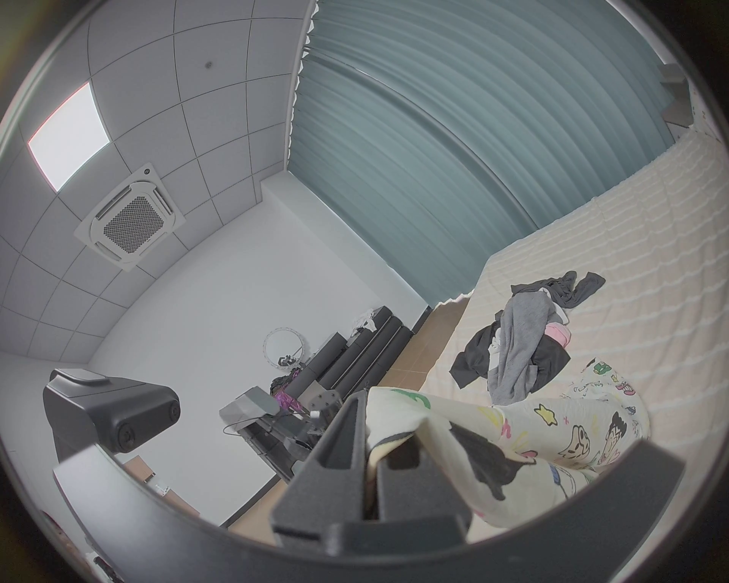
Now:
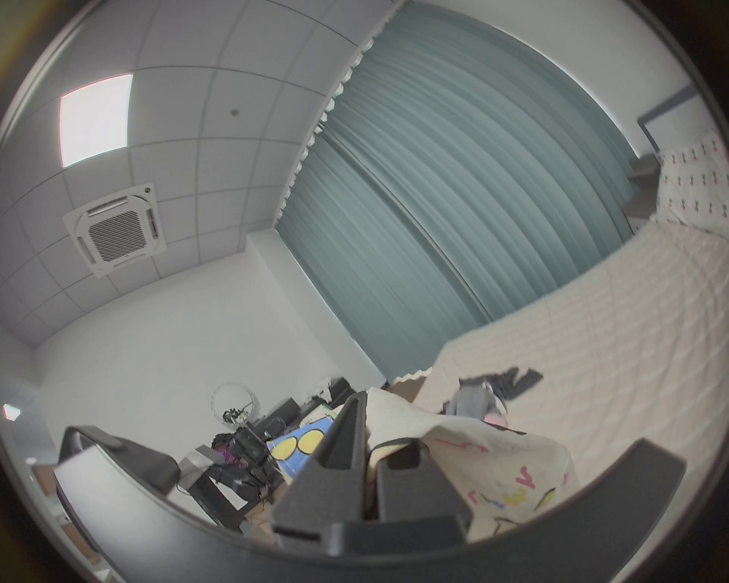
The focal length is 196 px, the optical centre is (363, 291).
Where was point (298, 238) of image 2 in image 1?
[314, 173]
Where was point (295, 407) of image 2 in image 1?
[342, 341]
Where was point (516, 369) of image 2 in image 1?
[574, 273]
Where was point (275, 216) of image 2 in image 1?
[284, 156]
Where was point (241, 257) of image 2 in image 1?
[261, 208]
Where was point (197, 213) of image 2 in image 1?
[204, 176]
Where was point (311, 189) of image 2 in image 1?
[315, 117]
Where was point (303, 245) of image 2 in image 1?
[320, 178]
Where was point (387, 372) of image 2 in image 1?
[429, 297]
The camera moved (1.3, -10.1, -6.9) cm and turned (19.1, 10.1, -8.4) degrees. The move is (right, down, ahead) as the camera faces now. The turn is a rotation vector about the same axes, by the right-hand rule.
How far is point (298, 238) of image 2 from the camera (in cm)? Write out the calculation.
In image 1: (314, 173)
Lens distortion: too large to triangulate
Depth ≈ 256.5 cm
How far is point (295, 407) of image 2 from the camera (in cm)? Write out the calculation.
In image 1: (342, 341)
Lens distortion: too large to triangulate
Depth ≈ 183.6 cm
